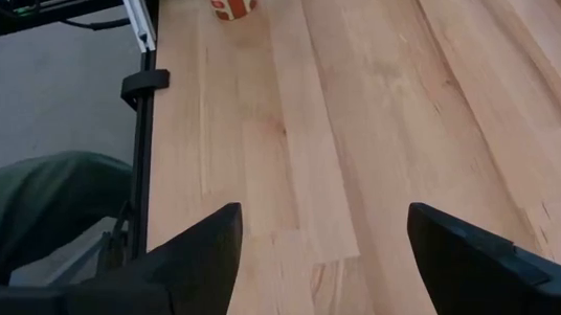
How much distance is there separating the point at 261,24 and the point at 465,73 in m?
0.251

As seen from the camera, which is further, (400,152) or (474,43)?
(474,43)

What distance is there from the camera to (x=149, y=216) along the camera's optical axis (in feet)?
1.130

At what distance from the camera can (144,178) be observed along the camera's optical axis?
36.8 cm

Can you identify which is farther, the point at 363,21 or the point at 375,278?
the point at 363,21

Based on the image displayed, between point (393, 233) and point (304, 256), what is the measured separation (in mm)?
80

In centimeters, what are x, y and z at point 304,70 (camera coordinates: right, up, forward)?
(2.7, 9.9, 38.7)

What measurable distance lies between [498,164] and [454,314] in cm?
26.8

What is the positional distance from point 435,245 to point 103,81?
0.501 meters

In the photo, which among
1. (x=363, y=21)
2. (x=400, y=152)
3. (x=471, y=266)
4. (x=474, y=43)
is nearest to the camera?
(x=471, y=266)

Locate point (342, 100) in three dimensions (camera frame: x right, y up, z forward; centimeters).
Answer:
(6.7, 6.0, 35.8)

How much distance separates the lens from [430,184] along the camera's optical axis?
0.300m

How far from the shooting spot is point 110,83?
1.549ft

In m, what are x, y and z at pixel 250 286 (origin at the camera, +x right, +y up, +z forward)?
(-0.025, -0.111, 0.293)

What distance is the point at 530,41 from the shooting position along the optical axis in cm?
34.4

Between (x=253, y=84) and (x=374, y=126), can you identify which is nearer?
(x=374, y=126)

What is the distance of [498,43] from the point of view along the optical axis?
0.351 m

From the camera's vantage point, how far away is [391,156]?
0.319m

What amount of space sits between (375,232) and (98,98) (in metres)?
0.398

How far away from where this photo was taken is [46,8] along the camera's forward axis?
1.715ft

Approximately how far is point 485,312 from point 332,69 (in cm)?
33.9

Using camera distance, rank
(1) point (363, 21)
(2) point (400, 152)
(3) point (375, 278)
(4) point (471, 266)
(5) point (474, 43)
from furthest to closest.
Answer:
(1) point (363, 21) → (5) point (474, 43) → (2) point (400, 152) → (3) point (375, 278) → (4) point (471, 266)

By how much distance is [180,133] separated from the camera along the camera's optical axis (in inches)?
15.07
